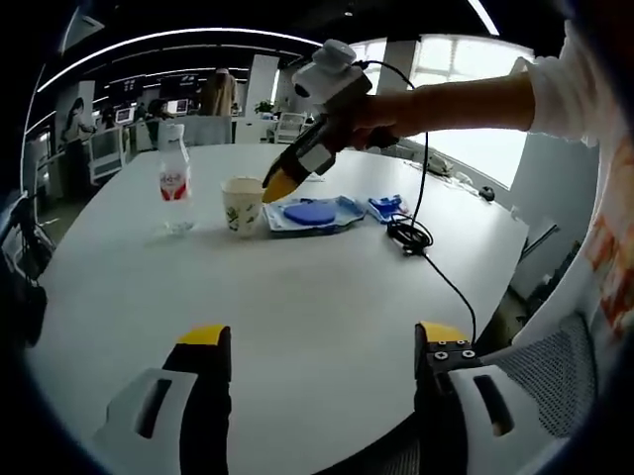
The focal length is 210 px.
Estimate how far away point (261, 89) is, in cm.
440.3
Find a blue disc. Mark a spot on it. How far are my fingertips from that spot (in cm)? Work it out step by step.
Where the fingertips would meet: pixel (319, 315), depth ≈ 12.4 cm
Blue disc: pixel (304, 213), depth ≈ 40.2 cm
Ahead = object depth - fingertip depth = 40.2 - 12.4 = 27.8 cm
Right of the fingertips ≈ -3.3 cm
Down from the fingertips ≈ -9.2 cm
Total distance = √(ahead² + right² + down²) = √(27.8² + (-3.3)² + (-9.2)²) = 29.5 cm
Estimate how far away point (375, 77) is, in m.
2.718
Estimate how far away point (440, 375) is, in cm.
5.3
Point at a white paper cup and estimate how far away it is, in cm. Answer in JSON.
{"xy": [241, 195], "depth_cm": 27.2}
